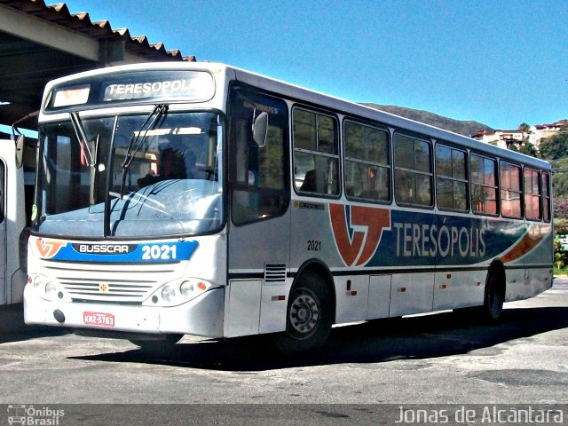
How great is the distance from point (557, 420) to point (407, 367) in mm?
2876

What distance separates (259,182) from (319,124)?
1632 mm

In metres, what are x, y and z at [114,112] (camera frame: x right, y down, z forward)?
(-1.79, -1.07, 9.24)

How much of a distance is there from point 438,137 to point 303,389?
6.91m

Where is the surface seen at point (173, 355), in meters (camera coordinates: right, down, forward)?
(-1.30, 1.68, 10.28)

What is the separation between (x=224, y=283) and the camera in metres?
8.67

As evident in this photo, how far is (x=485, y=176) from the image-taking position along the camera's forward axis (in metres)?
15.4

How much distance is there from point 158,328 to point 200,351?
234 cm

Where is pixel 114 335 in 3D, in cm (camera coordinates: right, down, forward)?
(-173, 126, 895)

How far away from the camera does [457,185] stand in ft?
47.0

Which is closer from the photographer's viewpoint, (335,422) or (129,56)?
(335,422)

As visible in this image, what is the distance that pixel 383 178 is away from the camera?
12.0 meters

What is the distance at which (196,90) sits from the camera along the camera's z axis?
8.98m

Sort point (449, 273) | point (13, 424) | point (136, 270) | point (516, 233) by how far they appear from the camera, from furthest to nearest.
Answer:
point (516, 233) > point (449, 273) > point (136, 270) > point (13, 424)

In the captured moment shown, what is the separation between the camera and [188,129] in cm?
894

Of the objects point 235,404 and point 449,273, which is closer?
point 235,404

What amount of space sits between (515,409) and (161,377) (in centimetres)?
330

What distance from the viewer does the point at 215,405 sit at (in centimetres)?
701

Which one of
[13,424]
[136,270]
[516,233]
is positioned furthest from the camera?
[516,233]

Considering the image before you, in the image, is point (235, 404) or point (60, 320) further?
point (60, 320)

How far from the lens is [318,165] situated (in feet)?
34.2

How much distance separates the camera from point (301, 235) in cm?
997

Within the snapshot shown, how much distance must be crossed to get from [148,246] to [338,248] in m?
2.85
